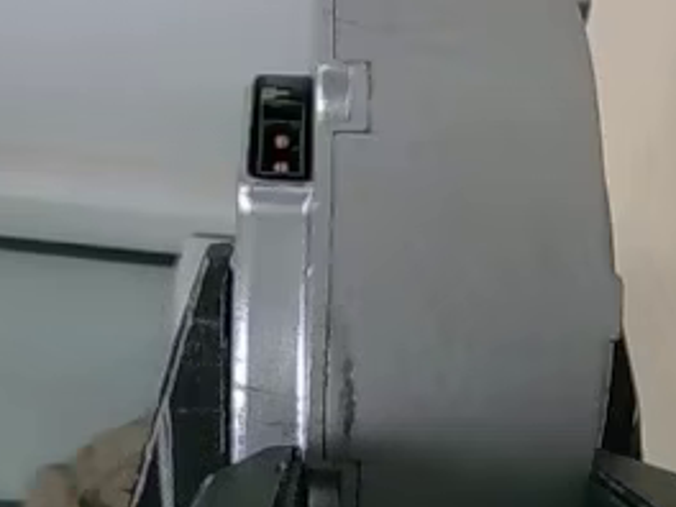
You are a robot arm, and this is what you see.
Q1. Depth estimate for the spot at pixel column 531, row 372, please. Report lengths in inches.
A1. Roughly 3.5 in from the viewpoint.

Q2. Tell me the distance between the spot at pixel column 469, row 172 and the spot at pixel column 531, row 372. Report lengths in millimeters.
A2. approx 20 mm

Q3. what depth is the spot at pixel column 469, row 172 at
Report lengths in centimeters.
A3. 9.6 cm.

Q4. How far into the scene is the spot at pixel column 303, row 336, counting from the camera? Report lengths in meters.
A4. It's about 0.091 m away.

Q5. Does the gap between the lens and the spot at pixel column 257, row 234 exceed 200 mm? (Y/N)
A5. N

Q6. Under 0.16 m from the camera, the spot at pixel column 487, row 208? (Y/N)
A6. Y

